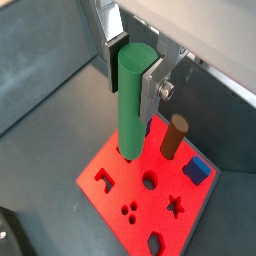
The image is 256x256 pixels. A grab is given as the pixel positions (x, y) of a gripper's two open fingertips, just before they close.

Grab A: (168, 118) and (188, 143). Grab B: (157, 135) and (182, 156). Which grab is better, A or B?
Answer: A

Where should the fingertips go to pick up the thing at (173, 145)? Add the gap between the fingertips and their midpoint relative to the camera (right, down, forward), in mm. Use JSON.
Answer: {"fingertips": [[163, 124], [187, 143]], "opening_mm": 56, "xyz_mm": [101, 9, 316]}

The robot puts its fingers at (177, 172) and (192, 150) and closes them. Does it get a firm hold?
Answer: No

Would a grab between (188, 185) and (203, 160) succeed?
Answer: Yes

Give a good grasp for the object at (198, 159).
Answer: [[190, 151], [205, 195]]

